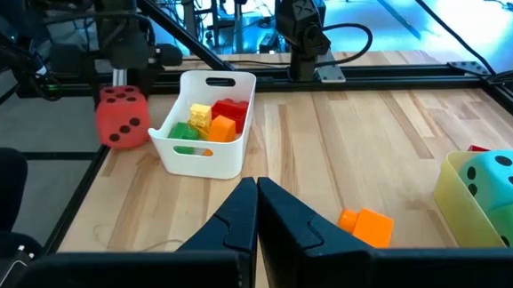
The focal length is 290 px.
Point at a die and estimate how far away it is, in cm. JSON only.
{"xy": [123, 117], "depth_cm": 46.0}
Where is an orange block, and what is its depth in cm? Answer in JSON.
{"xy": [368, 225], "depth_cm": 33.6}
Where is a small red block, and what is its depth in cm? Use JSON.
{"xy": [231, 109], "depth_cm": 51.0}
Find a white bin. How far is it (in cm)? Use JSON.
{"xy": [220, 166], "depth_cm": 42.0}
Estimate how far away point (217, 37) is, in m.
2.696
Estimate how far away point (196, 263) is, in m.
0.035
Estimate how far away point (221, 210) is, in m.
0.078
